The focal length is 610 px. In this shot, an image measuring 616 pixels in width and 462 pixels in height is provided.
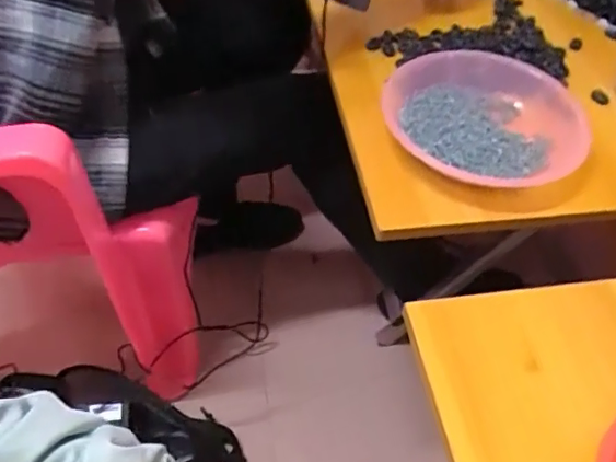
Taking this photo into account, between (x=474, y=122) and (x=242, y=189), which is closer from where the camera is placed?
(x=474, y=122)

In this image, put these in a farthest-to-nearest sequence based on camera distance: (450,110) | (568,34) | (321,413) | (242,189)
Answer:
(242,189) > (321,413) > (568,34) > (450,110)

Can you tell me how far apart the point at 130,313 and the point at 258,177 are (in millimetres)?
391

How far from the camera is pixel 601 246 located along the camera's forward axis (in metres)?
0.84

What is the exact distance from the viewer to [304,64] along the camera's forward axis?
0.83m

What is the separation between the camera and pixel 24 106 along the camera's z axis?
0.61 m

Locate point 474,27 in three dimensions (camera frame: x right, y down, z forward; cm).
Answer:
(20.1, -24.5, 73.1)

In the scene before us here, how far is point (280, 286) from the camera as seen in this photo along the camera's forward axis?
45.77 inches

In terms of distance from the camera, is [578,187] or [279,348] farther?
[279,348]

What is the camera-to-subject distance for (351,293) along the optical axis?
1.17m

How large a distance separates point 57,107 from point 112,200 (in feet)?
0.41

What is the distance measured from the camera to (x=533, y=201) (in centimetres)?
54.6

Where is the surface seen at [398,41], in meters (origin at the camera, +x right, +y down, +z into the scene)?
(0.105, -0.220, 0.705)

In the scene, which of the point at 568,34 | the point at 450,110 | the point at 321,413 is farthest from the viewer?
the point at 321,413

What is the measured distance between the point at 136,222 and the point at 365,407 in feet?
1.60

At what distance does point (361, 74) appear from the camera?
2.119ft

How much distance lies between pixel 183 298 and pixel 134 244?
0.12 m

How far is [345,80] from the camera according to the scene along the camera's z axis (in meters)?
0.64

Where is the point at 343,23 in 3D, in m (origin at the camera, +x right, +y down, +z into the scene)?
(0.042, -0.248, 0.731)

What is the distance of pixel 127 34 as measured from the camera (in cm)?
84.4

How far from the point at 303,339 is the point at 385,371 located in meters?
0.15

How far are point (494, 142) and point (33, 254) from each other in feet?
1.79
